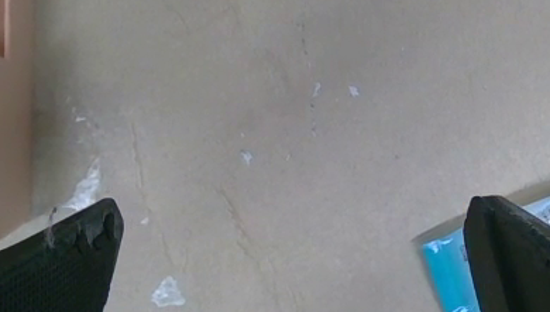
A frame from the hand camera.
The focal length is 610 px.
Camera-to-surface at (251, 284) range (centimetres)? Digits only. 34.7
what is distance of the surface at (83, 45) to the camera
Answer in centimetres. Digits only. 32.6
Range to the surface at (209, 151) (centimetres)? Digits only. 33.8
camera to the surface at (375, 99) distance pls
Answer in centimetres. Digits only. 34.7
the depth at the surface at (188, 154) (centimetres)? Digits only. 33.7
